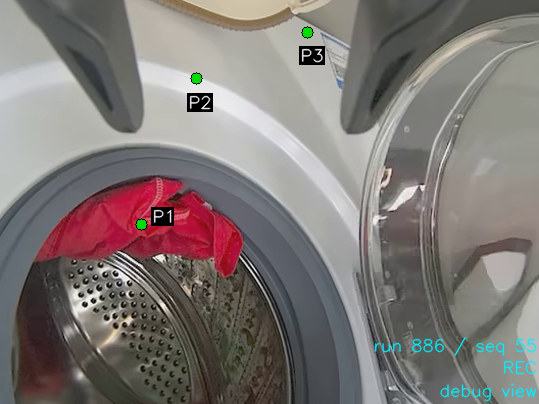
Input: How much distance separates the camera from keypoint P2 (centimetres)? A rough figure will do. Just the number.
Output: 49
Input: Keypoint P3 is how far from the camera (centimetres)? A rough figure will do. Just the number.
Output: 70
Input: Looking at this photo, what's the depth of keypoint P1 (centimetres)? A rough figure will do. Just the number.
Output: 47
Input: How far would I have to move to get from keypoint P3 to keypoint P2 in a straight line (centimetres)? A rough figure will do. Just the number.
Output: 27
